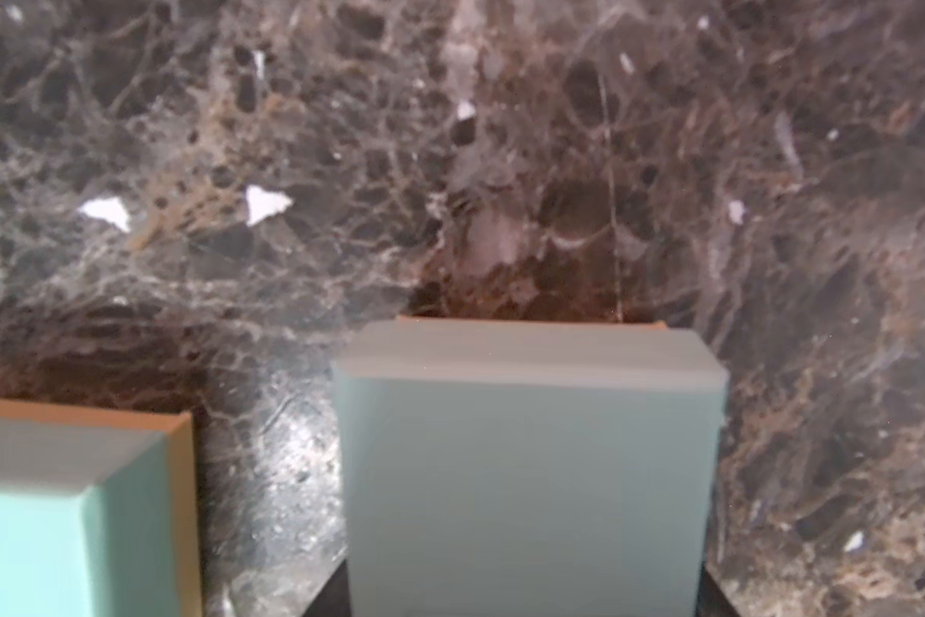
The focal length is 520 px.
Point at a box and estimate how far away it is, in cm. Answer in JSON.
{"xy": [536, 585], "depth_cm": 7.3}
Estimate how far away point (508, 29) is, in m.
0.085
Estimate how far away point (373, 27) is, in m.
0.085
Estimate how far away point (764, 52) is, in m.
0.086
